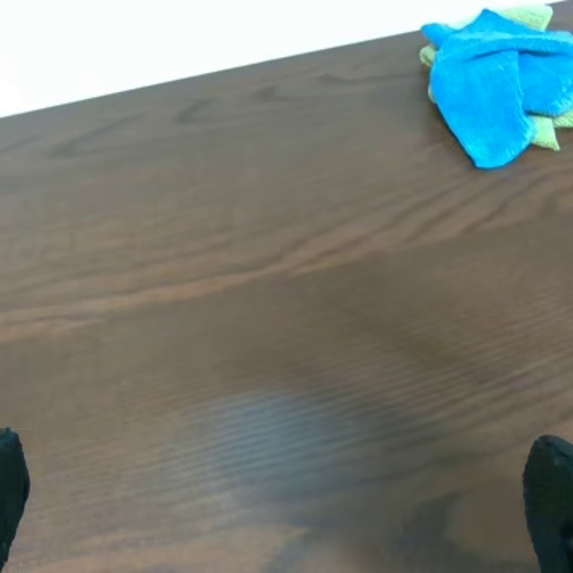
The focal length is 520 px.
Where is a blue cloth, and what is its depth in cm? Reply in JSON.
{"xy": [513, 70], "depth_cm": 45.7}
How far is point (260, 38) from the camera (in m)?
0.616
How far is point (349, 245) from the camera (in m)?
0.407
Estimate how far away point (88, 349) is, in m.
0.367
